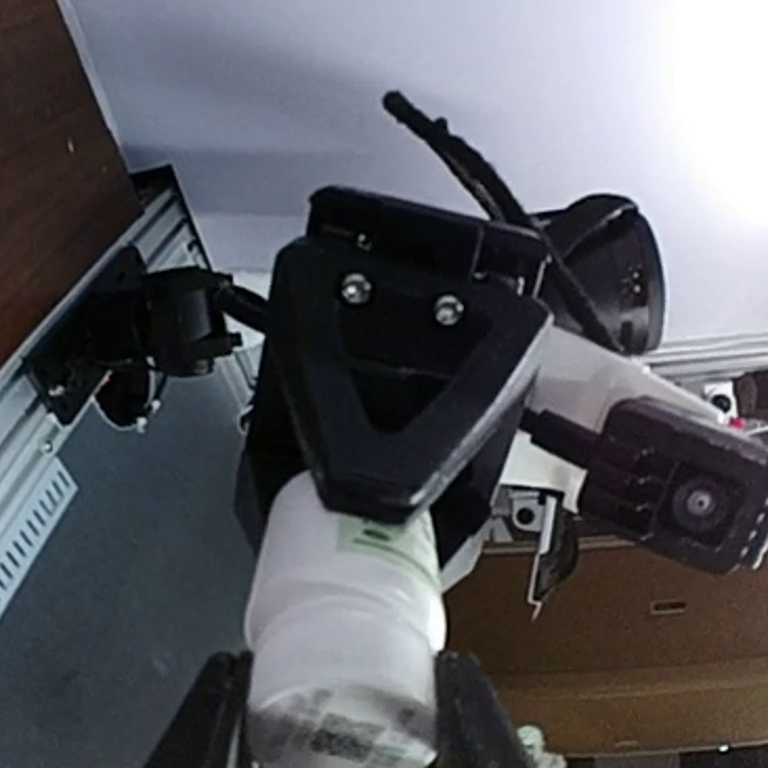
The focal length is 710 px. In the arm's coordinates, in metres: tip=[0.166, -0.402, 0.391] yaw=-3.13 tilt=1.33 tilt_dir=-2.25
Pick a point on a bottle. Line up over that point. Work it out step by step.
Bottle: pixel (343, 641)
Spot straight below the gripper: (339, 688)
Error right in the image ≈ -0.015 m
Error up in the image ≈ 0.007 m
Image right, in the arm's axes = (cos(yaw), sin(yaw)) = (cos(-3.13), sin(-3.13)) = (-1.000, -0.012)
Image up, in the arm's axes = (-sin(yaw), cos(yaw)) = (0.012, -1.000)
Move = error right * image right + error up * image up = -0.015 * (-1.000, -0.012) + 0.007 * (0.012, -1.000) = (0.015, -0.007) m
Target = tip + move = (0.166, -0.402) + (0.015, -0.007) = (0.181, -0.409) m
Length of the move = sqrt(0.015^2 + (-0.007)^2) = 0.017 m
Lined up already (within 0.02 m)? 0.017 < 0.02, so yes
